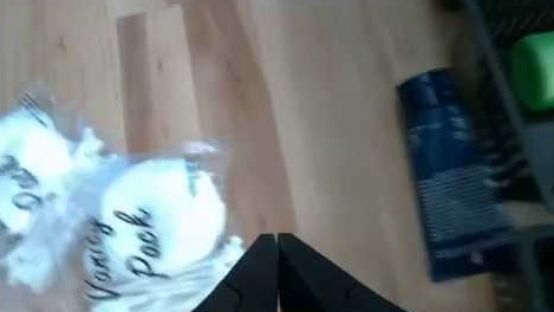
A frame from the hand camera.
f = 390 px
Please tell me how long the dark blue packet is. In centimeters, please. Roughly is fine.
Approximately 10 centimeters.

how wide the dark blue packet is in centimeters? Roughly is fine.
Close to 3 centimeters.

